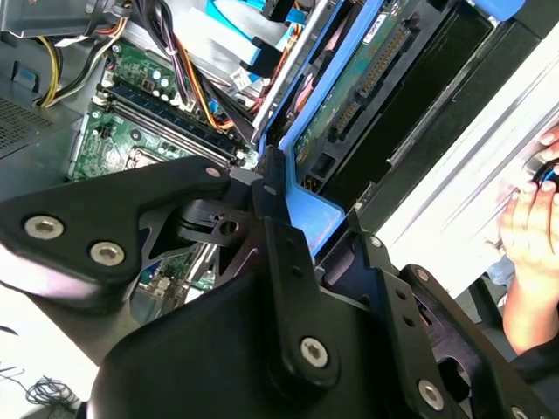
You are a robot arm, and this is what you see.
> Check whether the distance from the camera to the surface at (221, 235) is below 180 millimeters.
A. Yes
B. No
A.
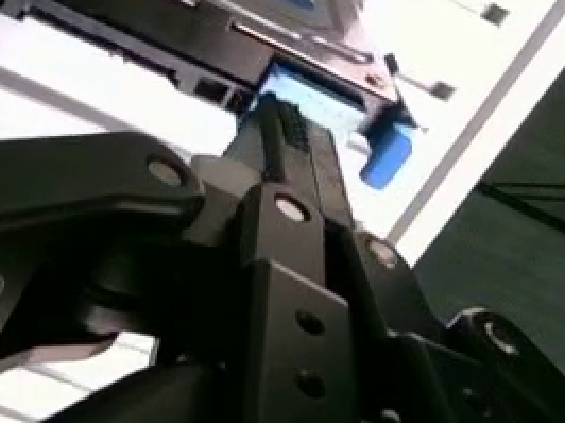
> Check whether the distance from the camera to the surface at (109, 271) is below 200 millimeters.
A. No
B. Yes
B.
